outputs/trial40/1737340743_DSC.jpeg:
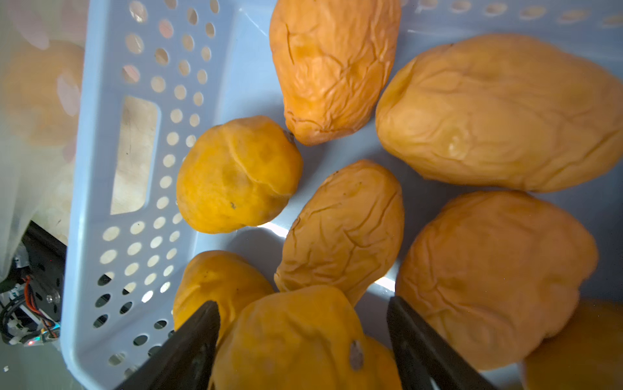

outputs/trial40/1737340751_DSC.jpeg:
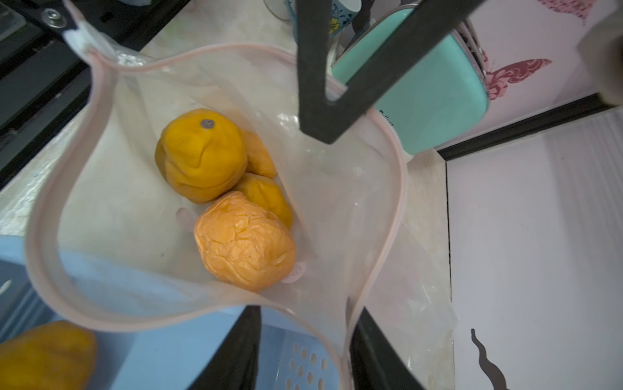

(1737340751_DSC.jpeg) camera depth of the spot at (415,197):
0.51 meters
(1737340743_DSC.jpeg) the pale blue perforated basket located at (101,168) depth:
0.12 meters
